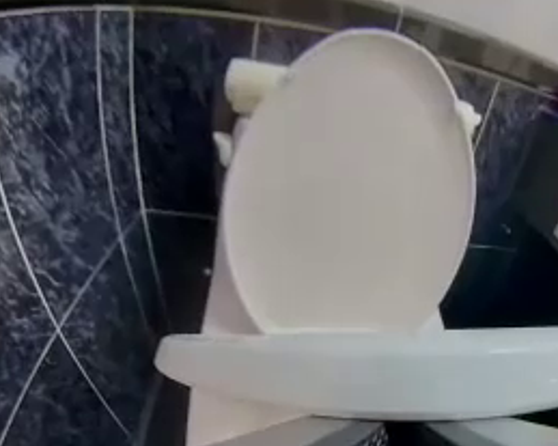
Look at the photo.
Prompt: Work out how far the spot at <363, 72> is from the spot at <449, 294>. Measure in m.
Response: 0.685 meters.

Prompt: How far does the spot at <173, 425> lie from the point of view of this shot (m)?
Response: 0.764 meters.

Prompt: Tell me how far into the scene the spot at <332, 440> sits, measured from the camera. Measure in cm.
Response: 7.7 centimeters.

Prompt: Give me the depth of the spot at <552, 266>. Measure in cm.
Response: 71.0 centimeters.

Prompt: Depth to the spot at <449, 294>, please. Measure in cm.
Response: 80.6 centimeters.

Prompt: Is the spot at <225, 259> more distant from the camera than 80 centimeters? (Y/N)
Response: N.

